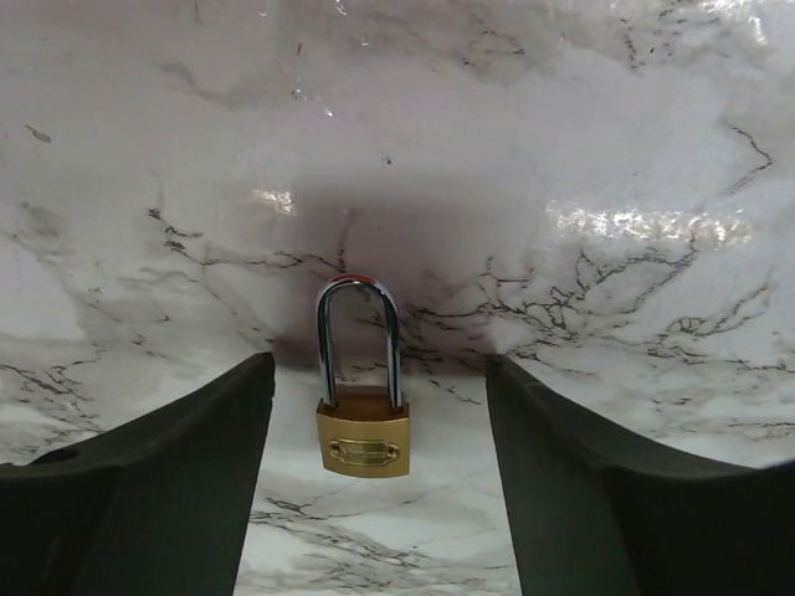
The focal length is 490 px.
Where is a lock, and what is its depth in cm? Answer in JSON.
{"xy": [363, 421], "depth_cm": 15.2}
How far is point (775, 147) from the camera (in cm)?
11.5
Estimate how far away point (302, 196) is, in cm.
12.9
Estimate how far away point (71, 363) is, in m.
0.164
